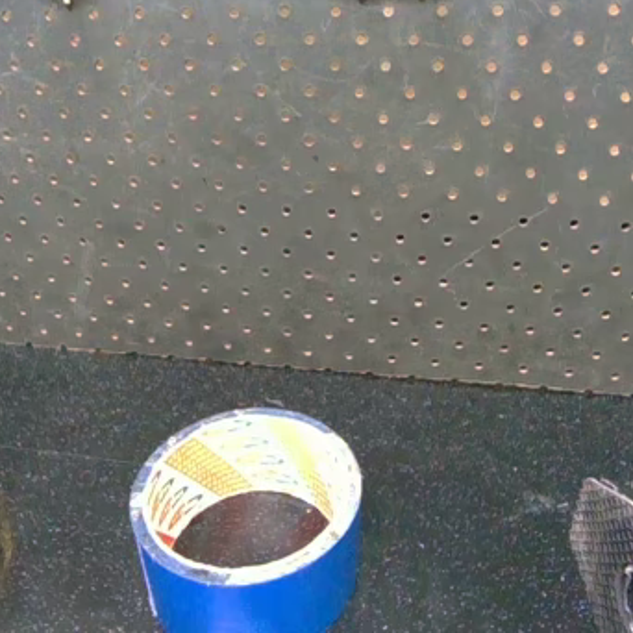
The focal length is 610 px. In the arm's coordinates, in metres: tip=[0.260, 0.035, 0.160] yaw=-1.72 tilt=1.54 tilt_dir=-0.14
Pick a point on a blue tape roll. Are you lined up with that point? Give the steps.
Blue tape roll: pixel (247, 511)
Going straight down, the gripper lands: below the picture
Error right in the picture ≈ -0.028 m
Error up in the picture ≈ 0.127 m
Picture right, in the arm's axes = (cos(yaw), sin(yaw)) = (cos(-1.72), sin(-1.72)) = (-0.149, -0.989)
Picture up, in the arm's axes = (-sin(yaw), cos(yaw)) = (0.989, -0.149)
Move = error right · picture right + error up · picture up = -0.028 · (-0.149, -0.989) + 0.127 · (0.989, -0.149) = (0.130, 0.009) m
New position = tip + move = (0.260, 0.035) + (0.130, 0.009) = (0.390, 0.044) m
Length of the move = √(0.130² + 0.009²) = 0.130 m
Lined up (within 0.02 m)? 0.130 ≥ 0.02, so no
